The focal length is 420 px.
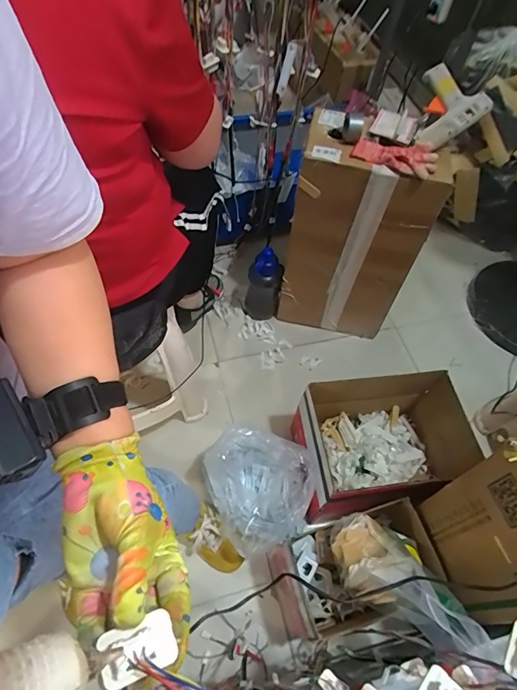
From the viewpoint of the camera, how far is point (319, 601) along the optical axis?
86.0 centimetres

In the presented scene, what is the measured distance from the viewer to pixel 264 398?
1.208 meters

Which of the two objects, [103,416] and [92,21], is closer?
[103,416]

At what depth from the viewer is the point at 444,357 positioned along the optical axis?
1.421 m

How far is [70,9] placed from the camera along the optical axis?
0.421 meters

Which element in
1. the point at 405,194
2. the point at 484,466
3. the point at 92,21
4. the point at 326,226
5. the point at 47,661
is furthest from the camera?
the point at 326,226

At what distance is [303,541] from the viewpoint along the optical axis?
2.811 feet

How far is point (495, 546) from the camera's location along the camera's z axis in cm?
64.8

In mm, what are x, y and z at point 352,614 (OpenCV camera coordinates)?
(195, 558, 871)

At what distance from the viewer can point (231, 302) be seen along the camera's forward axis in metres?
1.411

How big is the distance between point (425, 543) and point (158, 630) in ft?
2.369

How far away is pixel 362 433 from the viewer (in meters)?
1.117

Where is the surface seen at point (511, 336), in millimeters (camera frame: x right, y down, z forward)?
(881, -30, 1460)

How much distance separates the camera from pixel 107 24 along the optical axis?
42.1 cm

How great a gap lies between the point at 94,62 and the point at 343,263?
2.643ft

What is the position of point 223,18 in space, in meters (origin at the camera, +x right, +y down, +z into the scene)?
(-0.075, -0.709, 0.911)

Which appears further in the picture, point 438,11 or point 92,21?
point 438,11

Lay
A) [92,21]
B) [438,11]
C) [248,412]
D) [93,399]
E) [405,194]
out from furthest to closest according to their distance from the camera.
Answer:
1. [438,11]
2. [248,412]
3. [405,194]
4. [92,21]
5. [93,399]

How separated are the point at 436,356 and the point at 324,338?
16.42 inches

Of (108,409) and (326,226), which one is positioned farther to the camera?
(326,226)

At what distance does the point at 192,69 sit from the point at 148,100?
3.62 inches

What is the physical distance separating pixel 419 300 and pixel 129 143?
4.127ft

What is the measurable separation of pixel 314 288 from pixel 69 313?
0.950 metres
